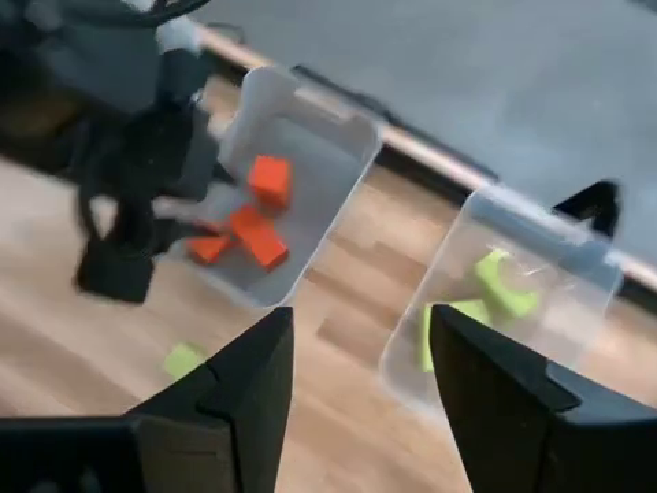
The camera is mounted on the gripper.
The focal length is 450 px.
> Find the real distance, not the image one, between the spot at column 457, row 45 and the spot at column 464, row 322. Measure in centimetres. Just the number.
163.4
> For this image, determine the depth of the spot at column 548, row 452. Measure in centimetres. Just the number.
5.9
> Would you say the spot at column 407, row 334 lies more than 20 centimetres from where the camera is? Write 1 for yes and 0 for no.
1
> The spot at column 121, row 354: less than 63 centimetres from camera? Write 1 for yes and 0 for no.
1
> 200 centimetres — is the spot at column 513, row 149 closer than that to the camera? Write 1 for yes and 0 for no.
1
